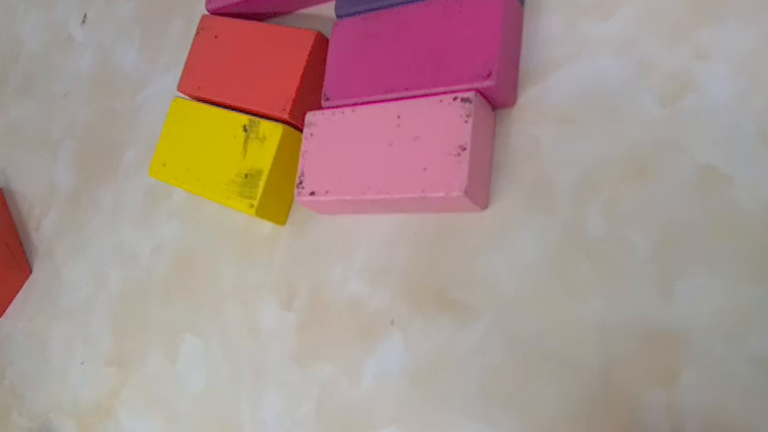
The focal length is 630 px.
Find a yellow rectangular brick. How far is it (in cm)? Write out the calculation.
Position in the image: (226, 157)
Edge pixels: (215, 201), (245, 114)
Size in pixels = √((245 - 215)² + (201 - 114)²) = 92 px
Real size ≈ 3.0 cm
Depth = focal length · real size / size in pixels = 630 · 3.0 / 92 = 20.5 cm
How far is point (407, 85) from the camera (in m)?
0.18
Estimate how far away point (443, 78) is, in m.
0.18
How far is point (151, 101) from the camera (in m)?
0.27
